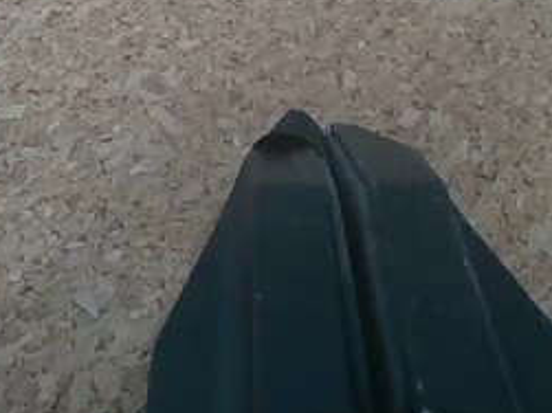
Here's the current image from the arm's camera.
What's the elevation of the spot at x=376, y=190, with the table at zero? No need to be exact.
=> 2 centimeters
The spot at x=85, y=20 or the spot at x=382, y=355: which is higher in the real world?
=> the spot at x=382, y=355
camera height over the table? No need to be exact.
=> 9 centimeters
